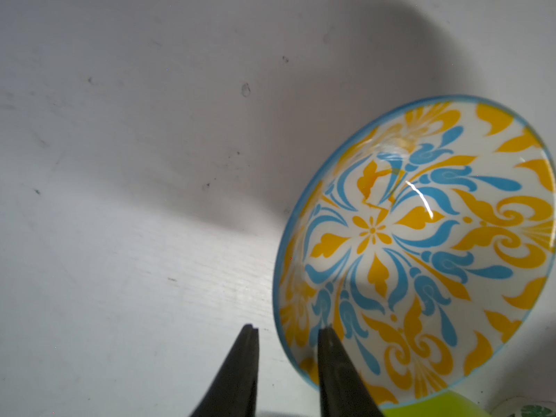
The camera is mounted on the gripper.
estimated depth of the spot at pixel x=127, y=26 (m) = 0.09
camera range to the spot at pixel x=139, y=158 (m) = 0.11
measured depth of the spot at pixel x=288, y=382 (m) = 0.16
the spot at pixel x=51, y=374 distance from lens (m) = 0.13
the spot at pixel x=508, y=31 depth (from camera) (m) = 0.11
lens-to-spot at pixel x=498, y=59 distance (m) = 0.12
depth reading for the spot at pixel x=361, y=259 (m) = 0.13
